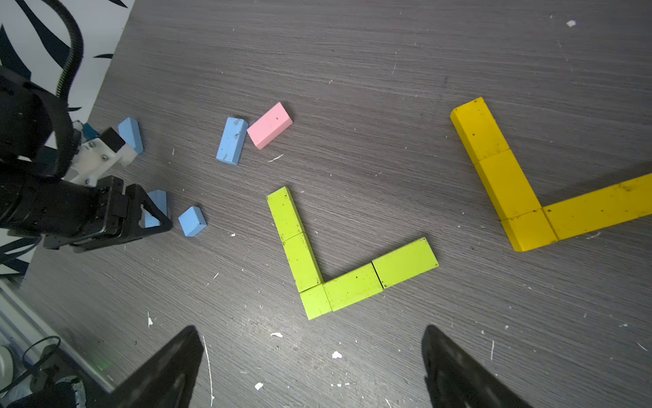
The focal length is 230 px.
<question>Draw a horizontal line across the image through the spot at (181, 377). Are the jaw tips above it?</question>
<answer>Yes</answer>
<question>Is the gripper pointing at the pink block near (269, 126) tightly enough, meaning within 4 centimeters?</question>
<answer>No</answer>
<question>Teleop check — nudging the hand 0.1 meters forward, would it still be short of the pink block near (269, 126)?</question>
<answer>Yes</answer>
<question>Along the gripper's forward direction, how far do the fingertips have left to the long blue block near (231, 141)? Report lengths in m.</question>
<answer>0.270 meters</answer>
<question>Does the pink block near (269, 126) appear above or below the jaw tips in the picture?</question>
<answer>Above</answer>
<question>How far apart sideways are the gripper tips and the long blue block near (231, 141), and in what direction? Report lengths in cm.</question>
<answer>Left: 12.5 centimeters</answer>
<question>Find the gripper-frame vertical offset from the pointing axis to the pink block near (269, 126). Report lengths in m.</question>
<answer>Up: 0.038 meters</answer>
